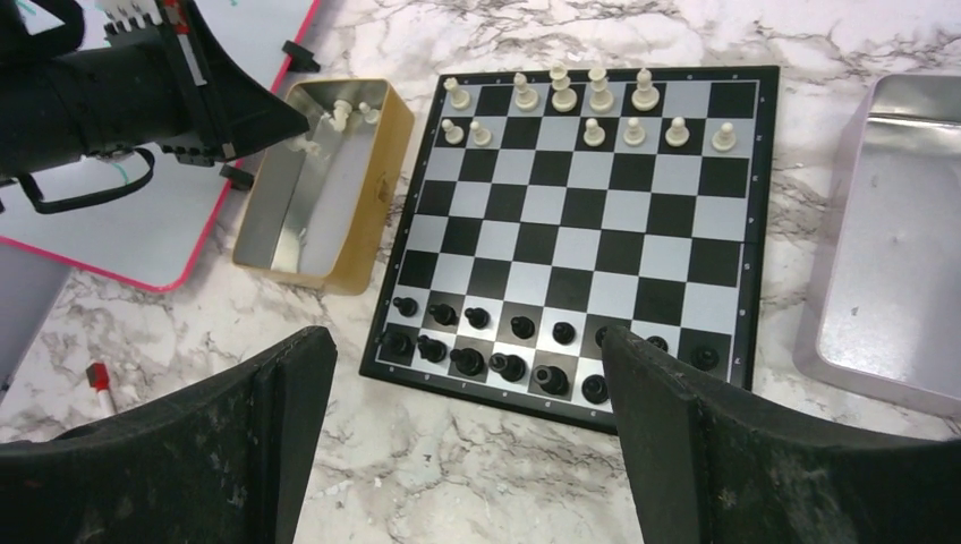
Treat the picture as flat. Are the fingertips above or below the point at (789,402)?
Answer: Above.
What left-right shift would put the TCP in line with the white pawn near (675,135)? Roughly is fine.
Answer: 15 centimetres right.
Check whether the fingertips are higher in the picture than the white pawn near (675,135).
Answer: No.
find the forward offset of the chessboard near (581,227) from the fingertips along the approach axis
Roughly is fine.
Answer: About 19 centimetres.
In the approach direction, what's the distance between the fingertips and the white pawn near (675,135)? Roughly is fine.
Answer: About 23 centimetres.
